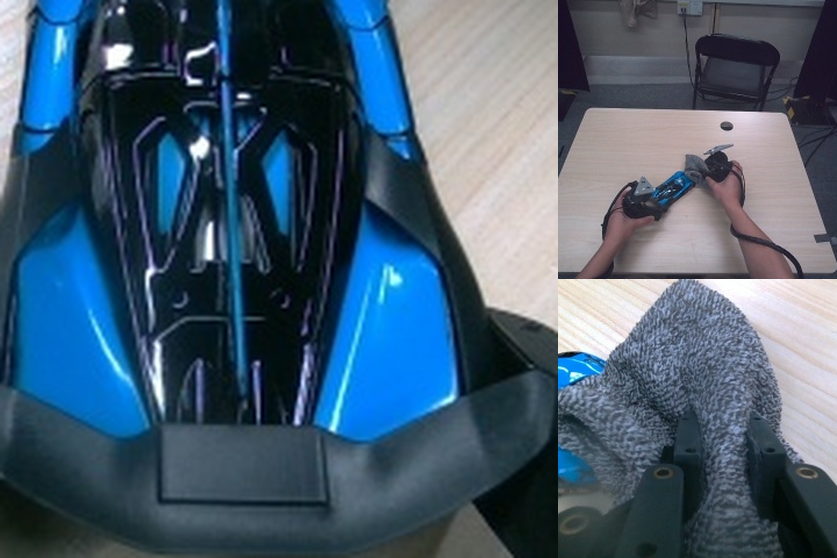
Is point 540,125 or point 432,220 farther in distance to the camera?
point 540,125

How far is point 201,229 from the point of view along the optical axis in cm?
8.0

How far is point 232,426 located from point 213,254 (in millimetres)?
21

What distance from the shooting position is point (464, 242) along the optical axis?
0.441 ft

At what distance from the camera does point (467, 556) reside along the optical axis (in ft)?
0.339

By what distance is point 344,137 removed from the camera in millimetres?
90

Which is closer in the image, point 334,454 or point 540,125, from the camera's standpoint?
point 334,454

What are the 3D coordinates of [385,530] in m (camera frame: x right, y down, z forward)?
(0.009, 0.023, 0.064)

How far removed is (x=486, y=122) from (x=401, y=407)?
0.095m

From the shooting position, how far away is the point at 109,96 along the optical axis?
0.087 metres

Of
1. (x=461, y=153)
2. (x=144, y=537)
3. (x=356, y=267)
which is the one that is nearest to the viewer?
(x=144, y=537)

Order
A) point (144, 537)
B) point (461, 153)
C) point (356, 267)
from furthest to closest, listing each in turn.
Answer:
point (461, 153), point (356, 267), point (144, 537)

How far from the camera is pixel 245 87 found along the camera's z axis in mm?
89

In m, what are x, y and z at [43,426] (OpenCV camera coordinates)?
(-0.022, 0.014, 0.062)

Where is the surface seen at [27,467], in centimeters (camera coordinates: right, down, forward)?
(-2.3, 1.7, 6.0)

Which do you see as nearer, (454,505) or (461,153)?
(454,505)

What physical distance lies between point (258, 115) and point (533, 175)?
7.8 centimetres

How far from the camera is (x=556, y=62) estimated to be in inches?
6.56

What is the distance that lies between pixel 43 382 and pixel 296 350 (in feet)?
0.090

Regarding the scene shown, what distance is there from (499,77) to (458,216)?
42 millimetres

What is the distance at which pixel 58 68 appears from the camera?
9.9 centimetres

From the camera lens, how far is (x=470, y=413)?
0.233ft

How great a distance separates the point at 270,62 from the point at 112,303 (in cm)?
3.8
